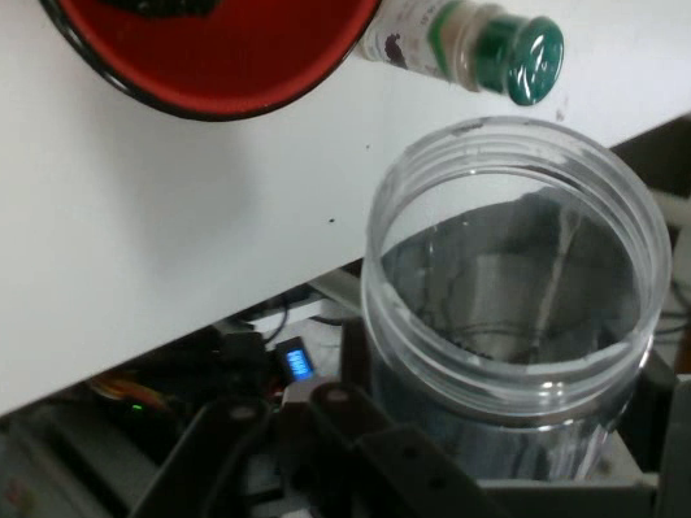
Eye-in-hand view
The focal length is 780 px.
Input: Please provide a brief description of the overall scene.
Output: A clear, open jar is held at the gripper near the edge of a white table. On the table are a bowl with a red interior and a dark rim, and a small container with a green cap. Below the table edge, dark equipment, cables and a small lit blue display are visible.
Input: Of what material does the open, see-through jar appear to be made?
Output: Clear plastic.
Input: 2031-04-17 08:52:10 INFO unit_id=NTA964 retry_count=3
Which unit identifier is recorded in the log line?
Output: NTA964
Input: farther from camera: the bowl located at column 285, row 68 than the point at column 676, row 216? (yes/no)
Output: no
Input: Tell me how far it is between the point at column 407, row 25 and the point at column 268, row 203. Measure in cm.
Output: Around 10.8 cm, point to point.
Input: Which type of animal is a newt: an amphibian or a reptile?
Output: An amphibian.
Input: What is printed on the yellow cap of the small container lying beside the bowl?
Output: The cap is green, with no visible print.
